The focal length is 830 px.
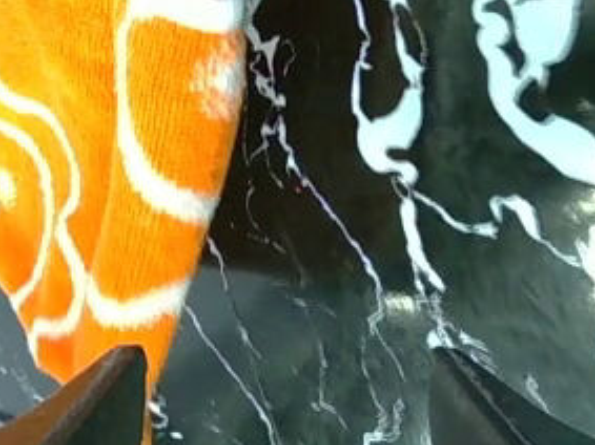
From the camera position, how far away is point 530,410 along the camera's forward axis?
0.109m

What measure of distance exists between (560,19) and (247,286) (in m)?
0.134

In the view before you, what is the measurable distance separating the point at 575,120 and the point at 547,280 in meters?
0.041

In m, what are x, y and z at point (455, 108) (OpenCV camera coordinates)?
(0.036, -0.026, 0.192)

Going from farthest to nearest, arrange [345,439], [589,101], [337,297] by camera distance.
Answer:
[345,439]
[337,297]
[589,101]

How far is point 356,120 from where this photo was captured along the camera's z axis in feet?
0.689

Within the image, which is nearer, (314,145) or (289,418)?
(314,145)

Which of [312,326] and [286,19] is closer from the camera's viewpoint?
[286,19]

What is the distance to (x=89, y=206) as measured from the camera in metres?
0.246

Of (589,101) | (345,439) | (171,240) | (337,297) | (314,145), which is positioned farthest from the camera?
(345,439)

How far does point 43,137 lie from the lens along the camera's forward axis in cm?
25.8

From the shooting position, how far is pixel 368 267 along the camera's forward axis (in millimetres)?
229

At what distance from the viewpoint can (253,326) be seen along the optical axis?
0.271 m

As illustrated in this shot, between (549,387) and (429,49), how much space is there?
0.299ft

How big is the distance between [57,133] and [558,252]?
15.0cm

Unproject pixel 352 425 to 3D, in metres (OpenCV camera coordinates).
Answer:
(0.018, 0.065, 0.263)

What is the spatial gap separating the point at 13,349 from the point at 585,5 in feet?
1.016

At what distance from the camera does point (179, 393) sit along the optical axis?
31.6 cm

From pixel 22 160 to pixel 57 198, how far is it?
2.1 cm

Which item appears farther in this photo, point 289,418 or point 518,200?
point 289,418

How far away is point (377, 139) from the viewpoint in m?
0.209

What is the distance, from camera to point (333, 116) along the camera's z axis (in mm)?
214

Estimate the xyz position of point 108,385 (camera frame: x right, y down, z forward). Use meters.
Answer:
(-0.028, 0.024, 0.120)
